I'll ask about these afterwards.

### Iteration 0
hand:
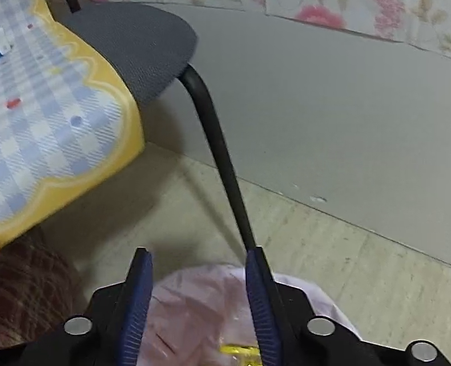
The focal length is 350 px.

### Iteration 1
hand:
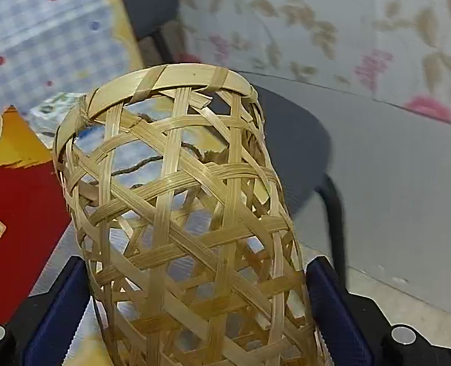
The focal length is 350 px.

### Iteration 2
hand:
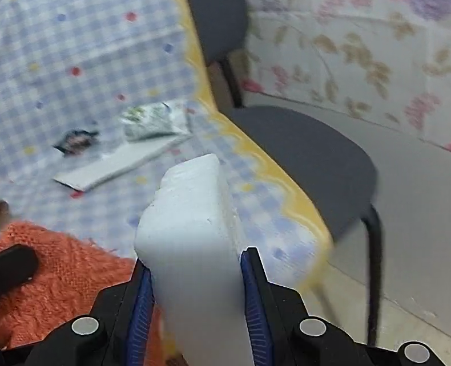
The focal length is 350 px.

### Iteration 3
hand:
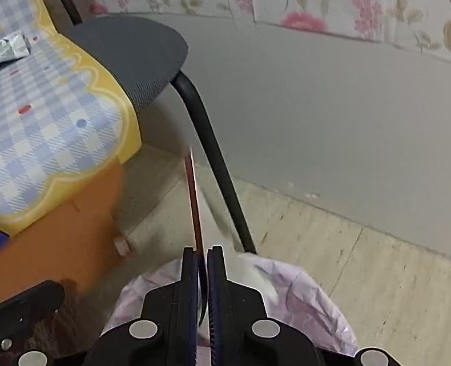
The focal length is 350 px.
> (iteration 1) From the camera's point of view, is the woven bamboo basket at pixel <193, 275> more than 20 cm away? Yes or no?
No.
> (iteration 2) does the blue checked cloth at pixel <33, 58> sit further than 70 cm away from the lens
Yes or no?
No.
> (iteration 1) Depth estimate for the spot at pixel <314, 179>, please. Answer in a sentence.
The depth of the spot at pixel <314, 179> is 30.5 cm.
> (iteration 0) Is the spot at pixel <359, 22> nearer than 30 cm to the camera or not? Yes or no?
No.
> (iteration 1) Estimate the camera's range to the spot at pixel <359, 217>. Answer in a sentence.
The camera sees the spot at pixel <359, 217> at a depth of 64.9 cm.
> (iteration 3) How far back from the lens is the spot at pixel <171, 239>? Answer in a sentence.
The distance from the camera to the spot at pixel <171, 239> comes out to 77.3 cm.
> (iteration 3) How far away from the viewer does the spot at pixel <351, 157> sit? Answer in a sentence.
The camera is separated from the spot at pixel <351, 157> by 62.4 cm.
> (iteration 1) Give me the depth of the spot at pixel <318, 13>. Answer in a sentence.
The z-distance from the camera to the spot at pixel <318, 13> is 47.0 cm.
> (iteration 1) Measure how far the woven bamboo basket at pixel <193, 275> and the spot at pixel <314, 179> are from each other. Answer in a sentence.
The 3D distance between the woven bamboo basket at pixel <193, 275> and the spot at pixel <314, 179> comes to 23.2 cm.
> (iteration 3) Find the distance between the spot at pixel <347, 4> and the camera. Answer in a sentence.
Measured from the camera, the spot at pixel <347, 4> is 43.3 cm away.
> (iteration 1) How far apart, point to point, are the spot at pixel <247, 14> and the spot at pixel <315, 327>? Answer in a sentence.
Taking depth into account, the spot at pixel <247, 14> and the spot at pixel <315, 327> are 56.9 cm apart.
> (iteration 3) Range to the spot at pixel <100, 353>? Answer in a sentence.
The spot at pixel <100, 353> lies at roughly 6.9 cm from the camera.
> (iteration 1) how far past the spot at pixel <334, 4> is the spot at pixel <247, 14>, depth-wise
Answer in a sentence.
The spot at pixel <247, 14> is farther from the camera than the spot at pixel <334, 4> by 11.7 cm.
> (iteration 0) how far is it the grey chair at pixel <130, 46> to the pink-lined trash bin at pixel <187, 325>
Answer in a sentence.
The pink-lined trash bin at pixel <187, 325> lies at a distance from the grey chair at pixel <130, 46> of about 30.7 cm.
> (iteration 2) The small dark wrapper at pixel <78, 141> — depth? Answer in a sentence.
The z-distance from the camera to the small dark wrapper at pixel <78, 141> is 53.1 cm.
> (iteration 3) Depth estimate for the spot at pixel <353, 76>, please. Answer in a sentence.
In camera coordinates, the spot at pixel <353, 76> has a depth of 51.1 cm.
